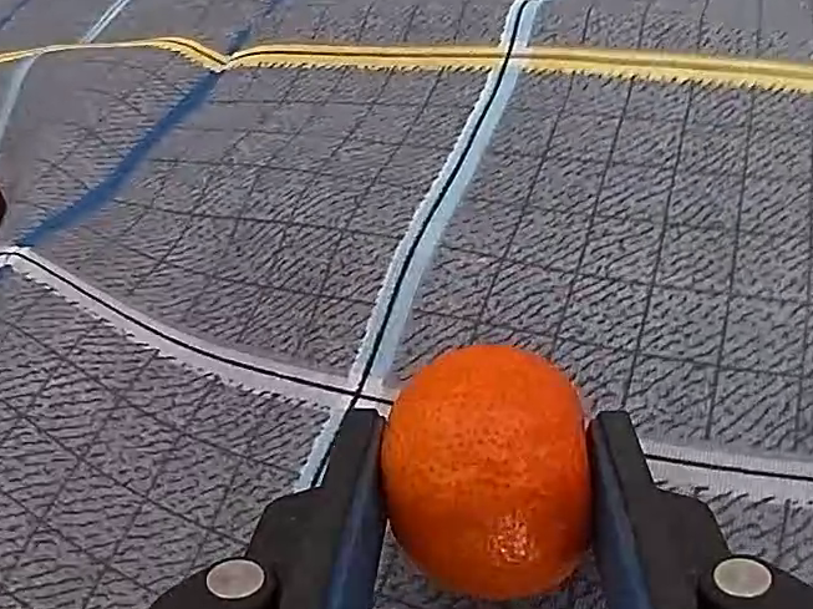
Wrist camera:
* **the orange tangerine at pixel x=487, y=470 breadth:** 1.1 inches.
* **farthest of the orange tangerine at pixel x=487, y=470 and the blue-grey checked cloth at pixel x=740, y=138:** The blue-grey checked cloth.
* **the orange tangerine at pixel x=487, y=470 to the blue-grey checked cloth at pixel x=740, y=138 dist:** 4.5 inches.
